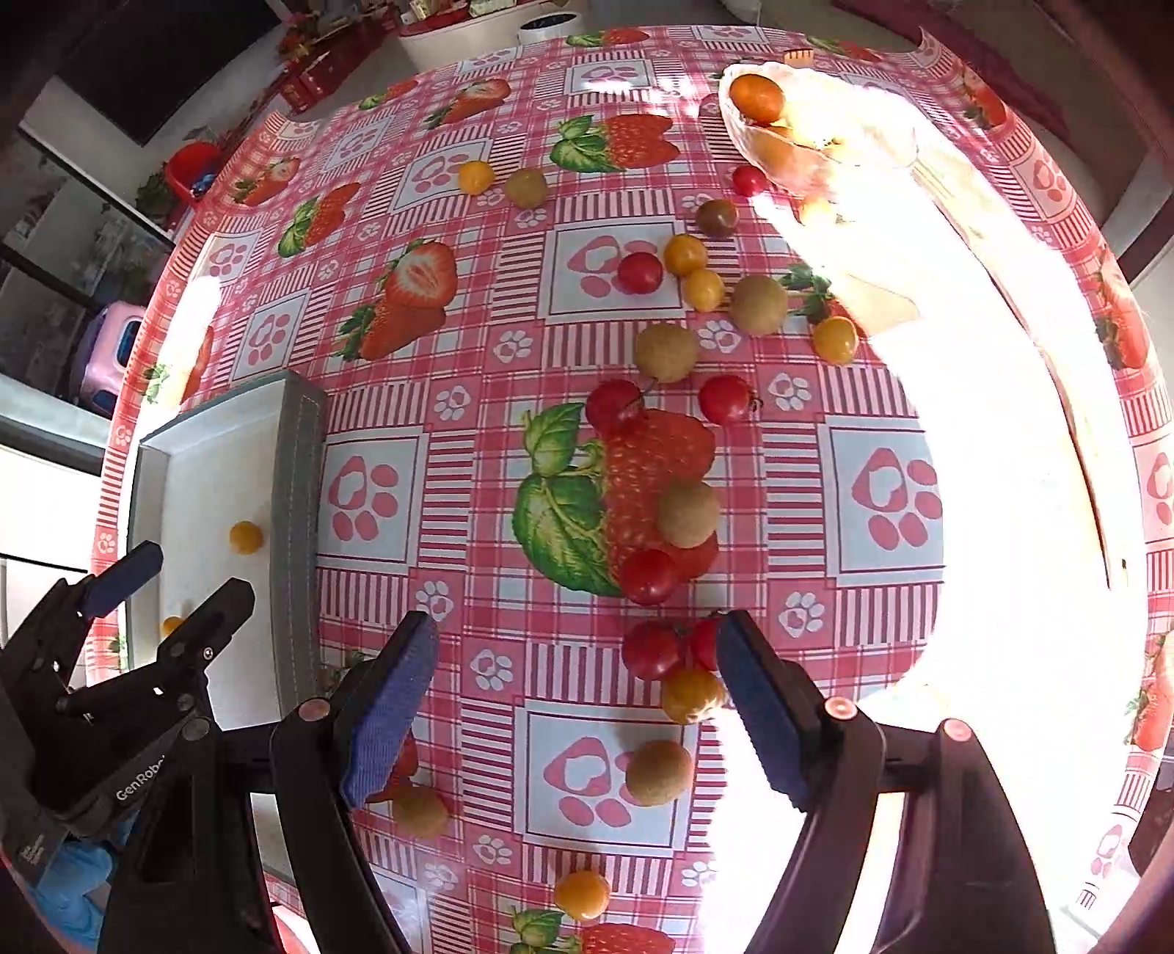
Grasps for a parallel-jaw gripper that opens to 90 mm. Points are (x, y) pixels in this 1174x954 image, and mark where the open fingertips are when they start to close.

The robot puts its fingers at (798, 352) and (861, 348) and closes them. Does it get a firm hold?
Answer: Yes

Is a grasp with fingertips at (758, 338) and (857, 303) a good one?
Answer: No

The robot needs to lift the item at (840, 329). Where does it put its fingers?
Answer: [[816, 386], [845, 312]]

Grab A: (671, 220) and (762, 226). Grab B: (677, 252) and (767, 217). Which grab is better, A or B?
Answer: A

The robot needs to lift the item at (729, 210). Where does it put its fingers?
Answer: [[664, 213], [772, 238]]

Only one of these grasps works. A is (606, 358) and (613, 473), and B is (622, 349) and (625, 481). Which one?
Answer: A

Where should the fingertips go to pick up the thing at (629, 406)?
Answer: [[575, 390], [659, 440]]

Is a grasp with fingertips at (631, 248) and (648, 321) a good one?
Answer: Yes

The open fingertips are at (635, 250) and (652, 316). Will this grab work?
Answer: Yes

